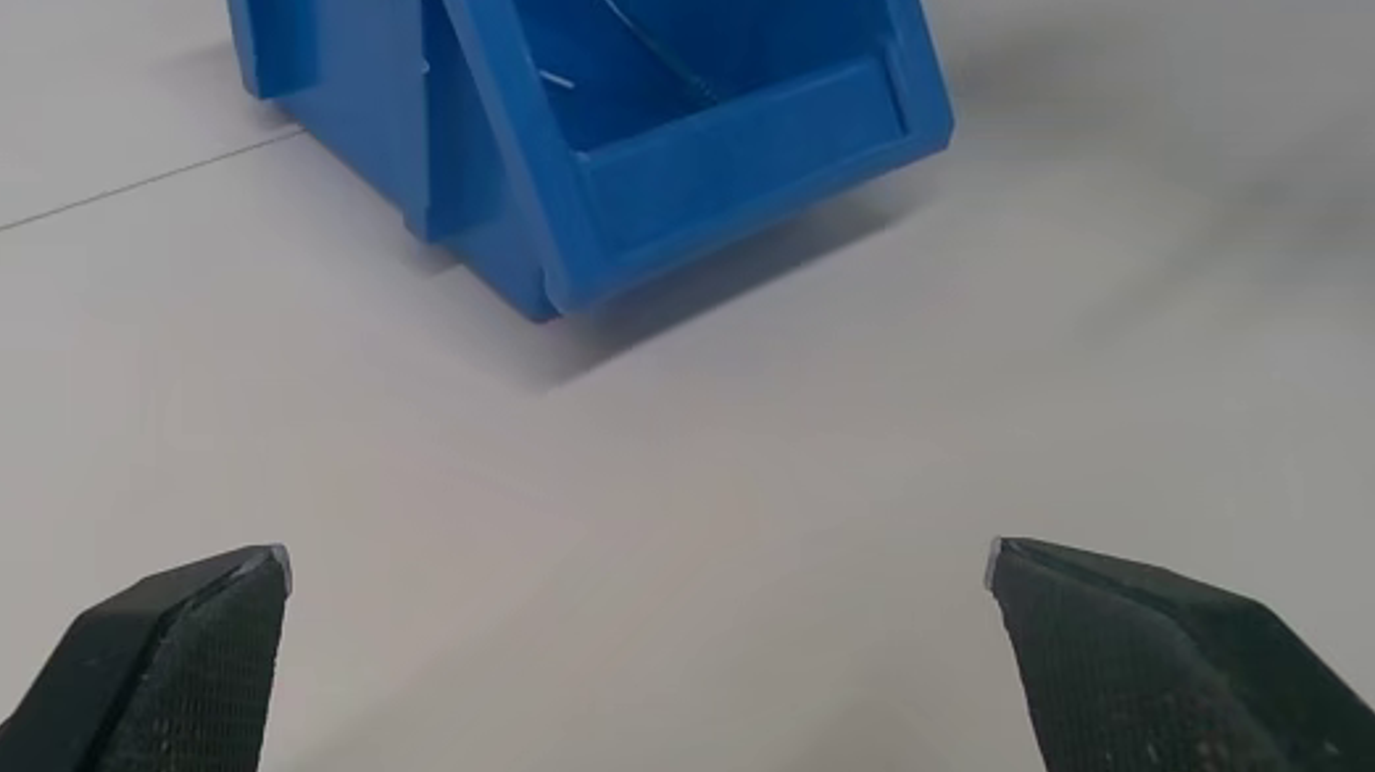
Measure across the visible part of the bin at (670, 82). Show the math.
Actual size ≈ 19.7 cm
Edges: (246, 82), (944, 82)
Size in the image = 944 − 246 = 698 px
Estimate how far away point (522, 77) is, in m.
0.22
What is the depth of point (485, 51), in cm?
21.2
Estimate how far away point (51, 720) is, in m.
0.07
